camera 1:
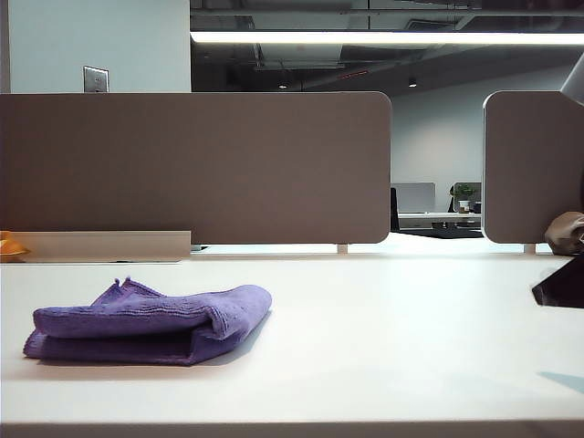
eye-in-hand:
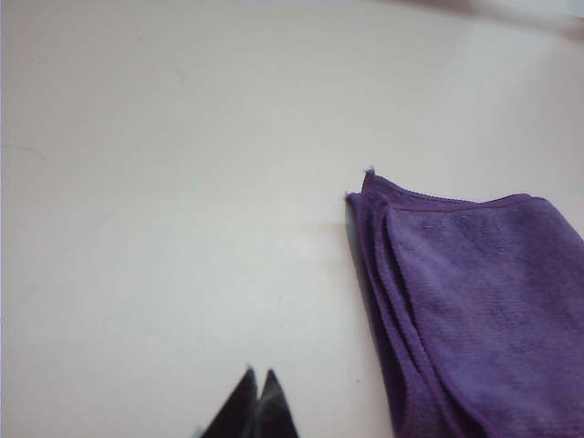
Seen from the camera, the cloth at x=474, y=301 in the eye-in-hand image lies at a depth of 219 millimetres.
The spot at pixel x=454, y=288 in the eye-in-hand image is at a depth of 220 millimetres.
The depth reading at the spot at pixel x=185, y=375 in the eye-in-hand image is 171 millimetres.
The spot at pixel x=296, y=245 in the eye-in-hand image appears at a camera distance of 231 millimetres.
